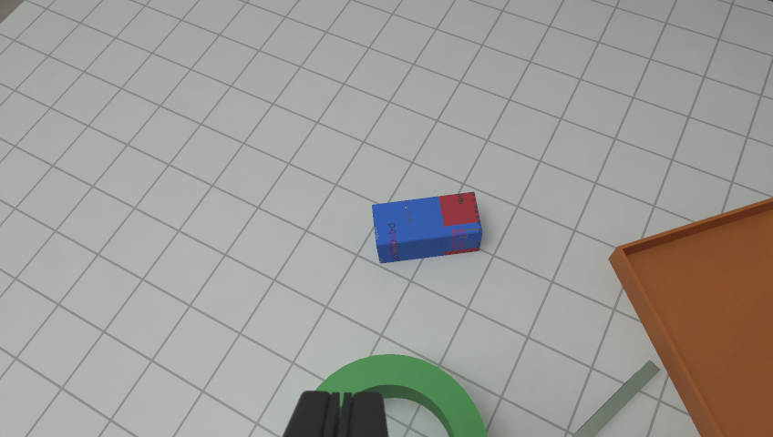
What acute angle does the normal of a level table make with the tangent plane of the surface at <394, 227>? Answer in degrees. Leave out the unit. 90
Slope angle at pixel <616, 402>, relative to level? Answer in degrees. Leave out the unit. 1
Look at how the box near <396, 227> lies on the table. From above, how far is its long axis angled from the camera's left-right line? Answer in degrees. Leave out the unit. 6
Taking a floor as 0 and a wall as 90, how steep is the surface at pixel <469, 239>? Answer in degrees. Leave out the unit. 90
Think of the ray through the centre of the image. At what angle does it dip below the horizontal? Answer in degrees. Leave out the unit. 64
